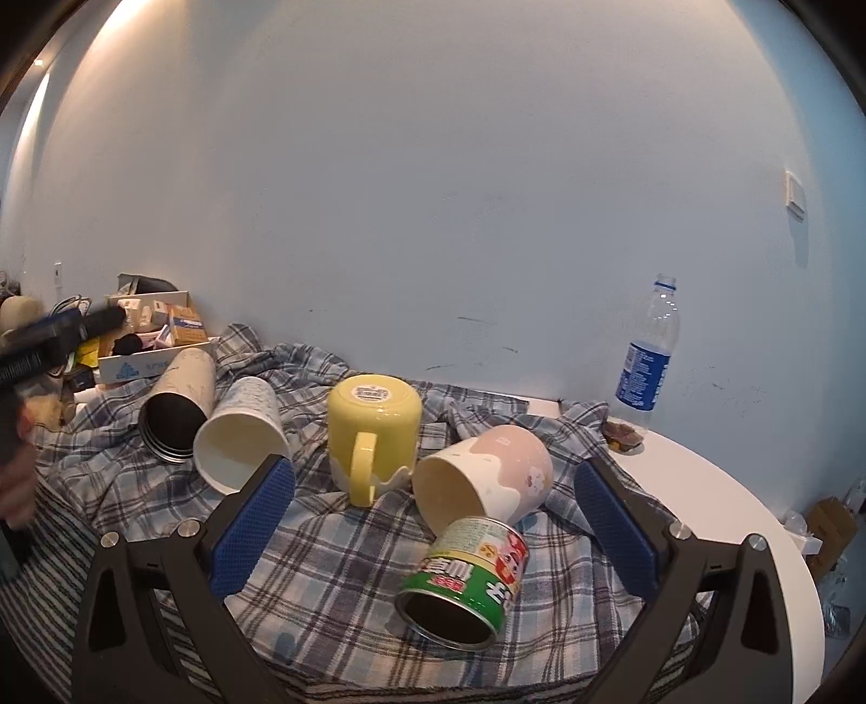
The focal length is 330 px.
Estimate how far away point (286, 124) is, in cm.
41.2
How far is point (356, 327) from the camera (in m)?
0.524
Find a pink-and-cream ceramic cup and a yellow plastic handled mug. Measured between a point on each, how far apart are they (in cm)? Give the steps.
Pink-and-cream ceramic cup: pixel (497, 475), depth ≈ 21.8 cm
Yellow plastic handled mug: pixel (374, 411), depth ≈ 26.0 cm
Difference in the image plane ≈ 9.9 cm
Depth difference = 26.0 − 21.8 = 4.2 cm
Total distance = √(difference in the image plane² + depth difference²) = √(9.9² + 4.2²) = 10.8 cm
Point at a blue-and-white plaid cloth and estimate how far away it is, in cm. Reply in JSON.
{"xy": [314, 610], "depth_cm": 16.7}
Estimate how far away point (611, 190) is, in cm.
40.4
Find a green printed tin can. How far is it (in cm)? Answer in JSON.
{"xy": [458, 600], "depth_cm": 13.7}
